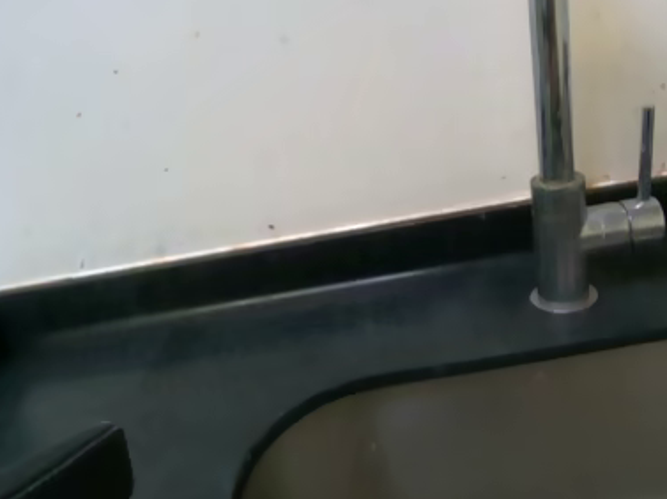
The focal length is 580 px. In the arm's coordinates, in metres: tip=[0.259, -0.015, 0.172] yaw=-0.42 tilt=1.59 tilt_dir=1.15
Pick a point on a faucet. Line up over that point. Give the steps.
Faucet: at (549, 119)
Going straight down, the gripper lands: below the image
Gap right in the image ≈ 0.083 m
Gap up in the image ≈ 0.320 m
Image right, in the arm's axes = (cos(yaw), sin(yaw)) = (cos(-0.42), sin(-0.42)) = (0.913, -0.408)
Image up, in the arm's axes = (-sin(yaw), cos(yaw)) = (0.408, 0.913)
Move = gap right * image right + gap up * image up = 0.083 * (0.913, -0.408) + 0.320 * (0.408, 0.913) = (0.206, 0.258) m
Goal = tip + move = (0.259, -0.015) + (0.206, 0.258) = (0.465, 0.243) m
Length of the move = sqrt(0.206^2 + 0.258^2) = 0.330 m
Lined up before the move (within 0.02 m)? 0.330 >= 0.02, so no
